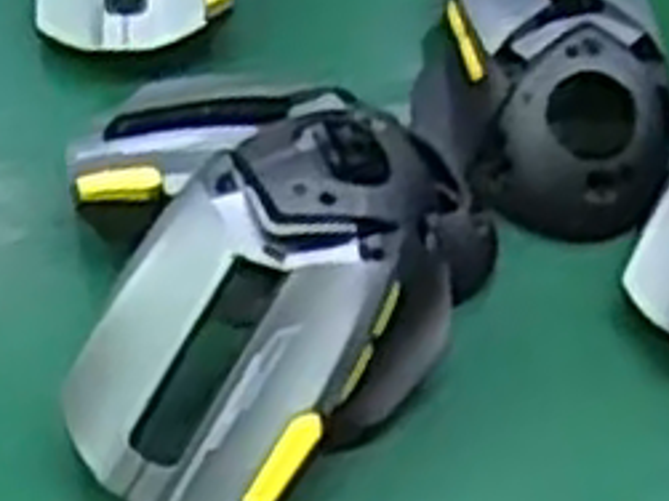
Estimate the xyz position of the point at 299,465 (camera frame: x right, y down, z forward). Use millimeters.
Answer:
(-8, 50, 413)

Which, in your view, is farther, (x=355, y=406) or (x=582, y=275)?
(x=582, y=275)

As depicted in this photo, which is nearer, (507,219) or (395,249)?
(395,249)

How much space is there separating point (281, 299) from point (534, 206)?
11.5cm

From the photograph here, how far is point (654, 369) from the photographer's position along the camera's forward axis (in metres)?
0.470

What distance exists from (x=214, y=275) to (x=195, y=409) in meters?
0.032

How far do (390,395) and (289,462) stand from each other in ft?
0.139

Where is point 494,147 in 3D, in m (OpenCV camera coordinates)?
(0.046, -0.029, 0.512)

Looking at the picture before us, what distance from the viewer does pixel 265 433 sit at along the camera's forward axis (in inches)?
16.26

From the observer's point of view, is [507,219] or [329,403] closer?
[329,403]

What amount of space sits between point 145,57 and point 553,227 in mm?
136

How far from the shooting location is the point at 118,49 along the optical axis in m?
0.531

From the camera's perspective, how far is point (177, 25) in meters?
0.532

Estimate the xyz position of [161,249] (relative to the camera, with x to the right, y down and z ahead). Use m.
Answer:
(-0.042, 0.000, 0.428)

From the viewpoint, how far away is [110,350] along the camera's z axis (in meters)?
0.422

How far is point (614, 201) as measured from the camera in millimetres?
498

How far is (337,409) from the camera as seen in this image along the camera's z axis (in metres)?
0.428

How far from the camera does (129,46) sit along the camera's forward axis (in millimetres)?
531

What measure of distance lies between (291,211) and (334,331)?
0.107 feet

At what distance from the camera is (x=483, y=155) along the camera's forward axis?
0.515 metres
